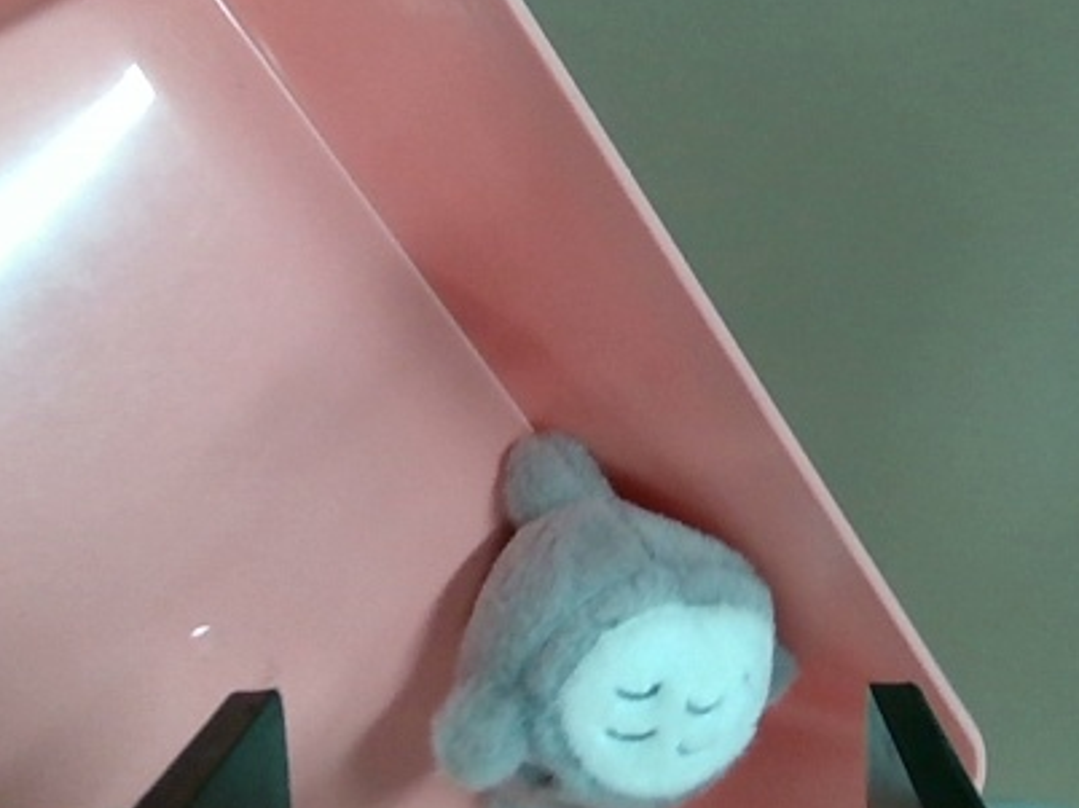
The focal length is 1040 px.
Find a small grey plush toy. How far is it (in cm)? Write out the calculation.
Location: (624, 664)
Opposite edges: (476, 611), (714, 781)
Span in the image = sqrt((714 - 476)^2 + (781 - 611)^2) = 292 px
Physical span ≈ 7.9 cm
Distance = focal length * physical span / span in the image = 1040 * 7.9 / 292 = 28.1 cm
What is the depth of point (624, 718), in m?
0.261
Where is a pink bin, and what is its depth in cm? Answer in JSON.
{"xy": [213, 213], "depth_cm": 27.1}
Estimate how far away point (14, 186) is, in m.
0.244
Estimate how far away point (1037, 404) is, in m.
0.501
